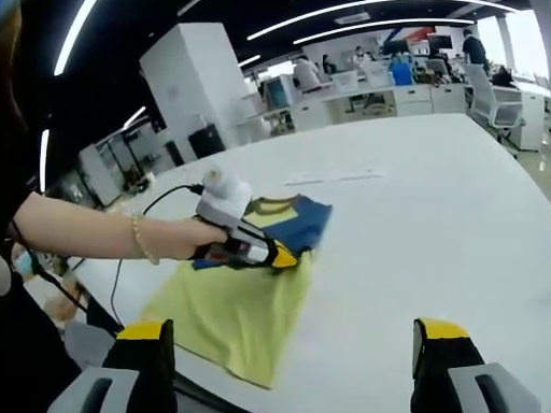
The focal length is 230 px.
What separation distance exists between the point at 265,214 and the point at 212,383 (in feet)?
1.375

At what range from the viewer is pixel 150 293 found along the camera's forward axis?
0.491m

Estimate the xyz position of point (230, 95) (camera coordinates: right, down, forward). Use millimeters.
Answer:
(-678, -1651, 3054)

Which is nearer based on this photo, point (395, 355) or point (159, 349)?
point (159, 349)

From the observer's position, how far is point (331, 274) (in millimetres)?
351

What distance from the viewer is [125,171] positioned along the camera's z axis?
5419 mm

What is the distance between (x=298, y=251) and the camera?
0.412 meters

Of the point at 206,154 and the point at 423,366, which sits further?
the point at 206,154

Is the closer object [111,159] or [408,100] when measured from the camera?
[408,100]

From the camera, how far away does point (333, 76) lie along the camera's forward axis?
82.50 inches

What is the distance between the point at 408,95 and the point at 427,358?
8.010ft

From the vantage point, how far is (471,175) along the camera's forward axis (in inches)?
15.70

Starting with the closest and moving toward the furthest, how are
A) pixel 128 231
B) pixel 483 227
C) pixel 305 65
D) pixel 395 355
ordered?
1. pixel 395 355
2. pixel 128 231
3. pixel 483 227
4. pixel 305 65

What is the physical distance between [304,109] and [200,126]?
1517 mm

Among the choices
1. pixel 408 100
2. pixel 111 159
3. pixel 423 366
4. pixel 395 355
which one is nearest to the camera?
pixel 423 366

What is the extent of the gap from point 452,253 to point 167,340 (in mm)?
384

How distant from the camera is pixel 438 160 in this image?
1.664 feet

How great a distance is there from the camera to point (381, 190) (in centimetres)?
49.3

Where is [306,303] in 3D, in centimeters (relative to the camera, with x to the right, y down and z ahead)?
(4.5, 14.7, 32.2)

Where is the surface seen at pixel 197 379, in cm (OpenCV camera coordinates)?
(-12.6, 26.0, 26.0)

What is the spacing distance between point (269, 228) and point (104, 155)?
22.567 feet

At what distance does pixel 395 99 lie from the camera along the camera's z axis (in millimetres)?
1884

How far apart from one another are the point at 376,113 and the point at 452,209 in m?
4.334
